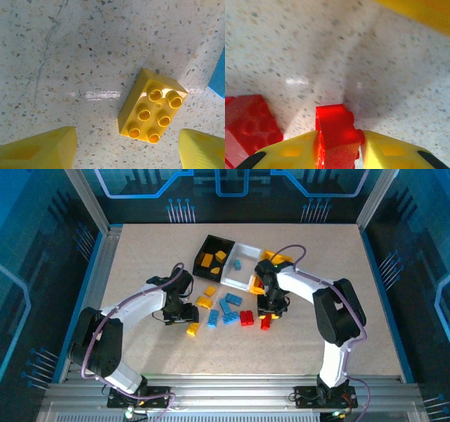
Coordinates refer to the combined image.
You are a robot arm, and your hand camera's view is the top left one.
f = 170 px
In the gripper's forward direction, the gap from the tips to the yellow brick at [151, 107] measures 30 millimetres.
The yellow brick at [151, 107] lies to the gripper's right.
